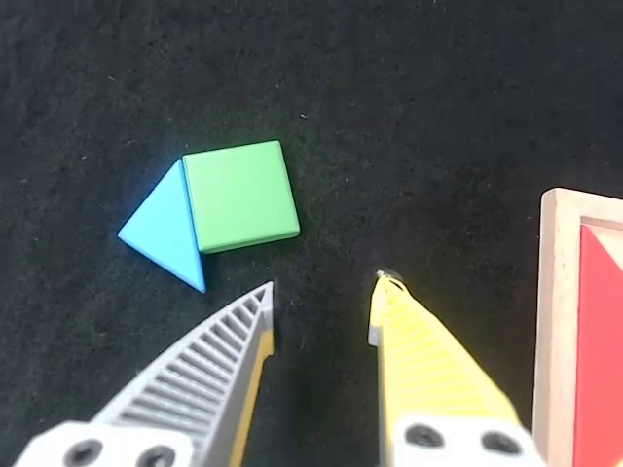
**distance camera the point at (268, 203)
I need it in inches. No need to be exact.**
Approximately 6 inches.

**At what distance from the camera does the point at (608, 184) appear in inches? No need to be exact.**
Approximately 7 inches.

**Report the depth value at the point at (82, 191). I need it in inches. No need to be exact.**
Approximately 6 inches.

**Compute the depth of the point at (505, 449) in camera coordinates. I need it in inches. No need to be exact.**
Approximately 3 inches.

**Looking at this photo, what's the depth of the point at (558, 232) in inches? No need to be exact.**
Approximately 7 inches.

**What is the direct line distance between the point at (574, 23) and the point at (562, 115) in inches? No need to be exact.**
Approximately 2 inches.

